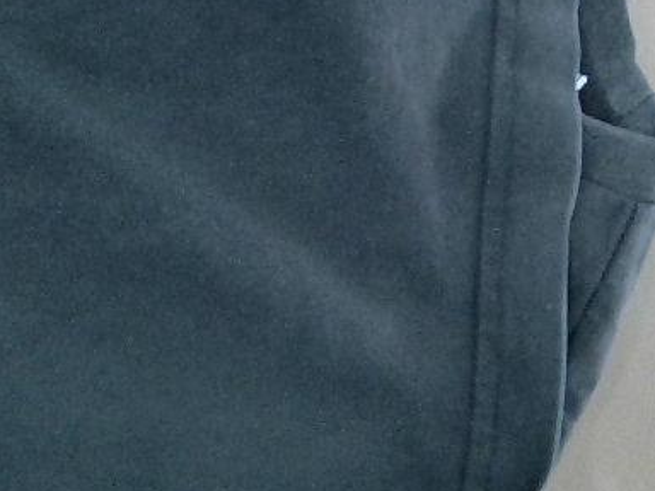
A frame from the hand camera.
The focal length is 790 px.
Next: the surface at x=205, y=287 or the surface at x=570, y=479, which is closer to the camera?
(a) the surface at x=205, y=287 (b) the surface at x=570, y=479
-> a
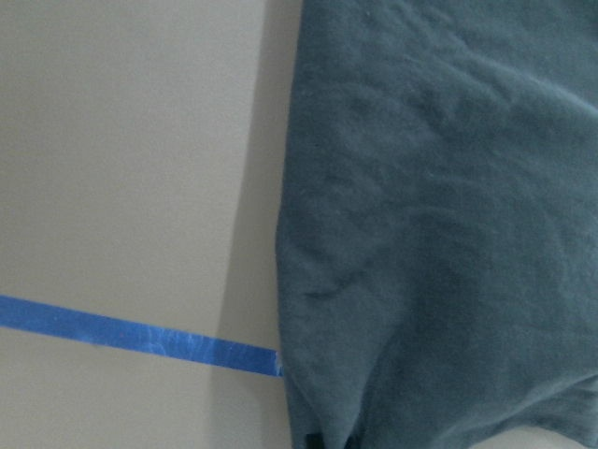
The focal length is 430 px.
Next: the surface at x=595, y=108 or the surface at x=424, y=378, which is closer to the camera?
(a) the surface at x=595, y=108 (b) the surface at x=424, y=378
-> b
